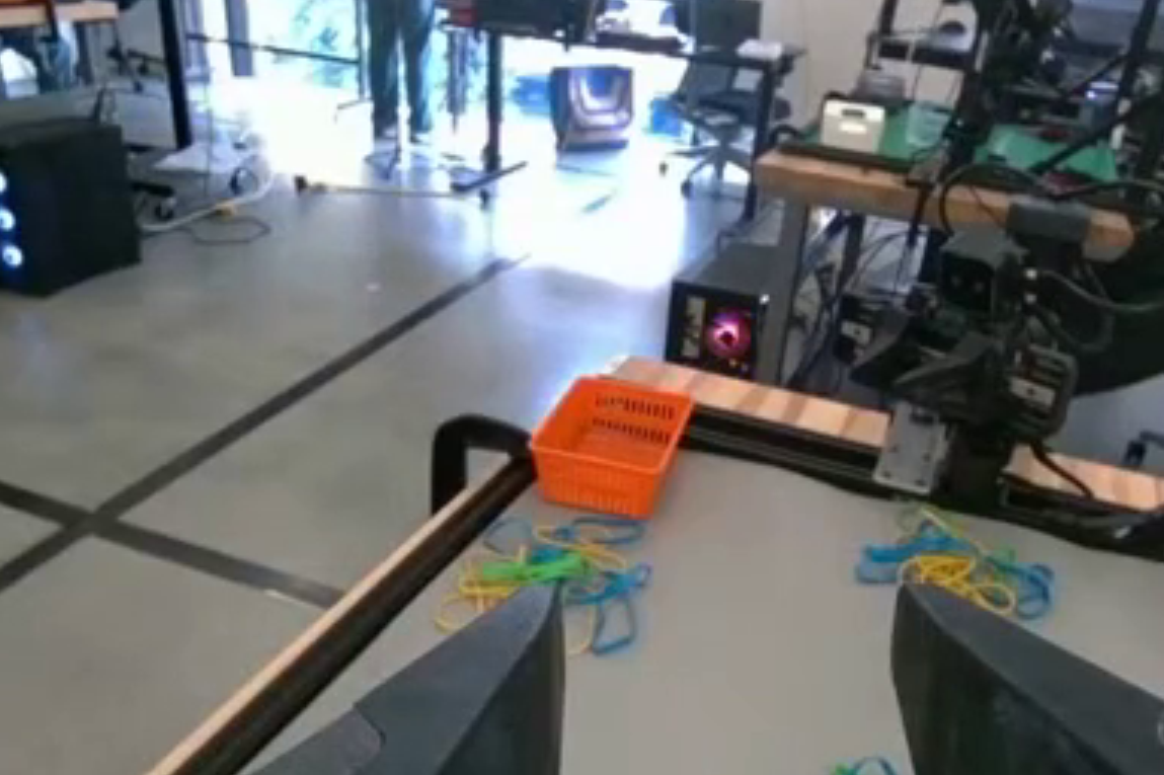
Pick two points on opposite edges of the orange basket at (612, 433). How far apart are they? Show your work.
Real size ≈ 12.2 cm
Edges: (540, 431), (671, 460)
Size in the image = √((671 - 540)² + (460 - 431)²) = 134 px
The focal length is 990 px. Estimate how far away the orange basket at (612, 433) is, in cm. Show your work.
Depth = focal length × real size / size in the image = 990 × 12.2 / 134 = 90.1 cm
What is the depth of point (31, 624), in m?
1.797
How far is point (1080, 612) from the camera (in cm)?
76.3
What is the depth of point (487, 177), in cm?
453.2
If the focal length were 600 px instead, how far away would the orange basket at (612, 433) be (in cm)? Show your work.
Depth = focal length × real size / size in the image = 600 × 12.2 / 134 = 54.6 cm
